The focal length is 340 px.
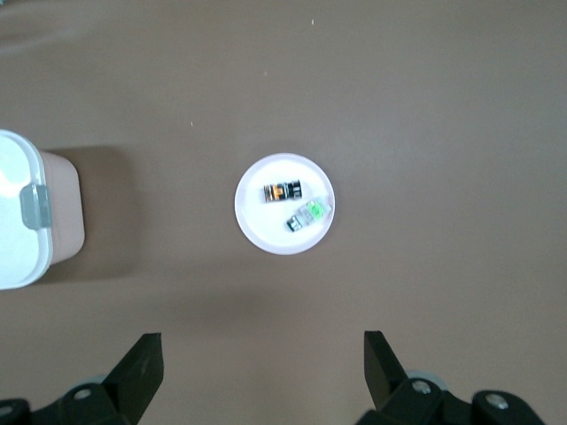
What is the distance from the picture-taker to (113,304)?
66.5 cm

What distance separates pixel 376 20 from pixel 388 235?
400 mm

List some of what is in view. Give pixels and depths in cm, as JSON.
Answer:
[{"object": "pink plate", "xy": [258, 232], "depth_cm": 64.3}]

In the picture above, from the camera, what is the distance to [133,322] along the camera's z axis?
26.21 inches

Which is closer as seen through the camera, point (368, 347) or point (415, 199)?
point (368, 347)

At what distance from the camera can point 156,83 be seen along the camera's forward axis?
645 mm

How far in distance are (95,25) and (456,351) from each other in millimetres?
928

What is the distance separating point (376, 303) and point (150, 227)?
45.7cm

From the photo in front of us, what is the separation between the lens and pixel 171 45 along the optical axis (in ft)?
2.103

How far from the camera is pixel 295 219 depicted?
62.8cm

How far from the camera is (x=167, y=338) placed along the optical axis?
0.665 meters

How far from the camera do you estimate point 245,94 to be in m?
0.641

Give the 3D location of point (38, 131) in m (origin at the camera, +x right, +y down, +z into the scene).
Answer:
(-0.476, -0.159, 0.654)

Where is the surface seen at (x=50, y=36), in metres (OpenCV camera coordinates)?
(-0.448, -0.337, 0.646)

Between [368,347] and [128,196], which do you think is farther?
[128,196]

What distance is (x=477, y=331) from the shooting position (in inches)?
25.53

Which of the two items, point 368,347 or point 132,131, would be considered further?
point 132,131

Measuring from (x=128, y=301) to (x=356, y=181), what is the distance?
0.496m
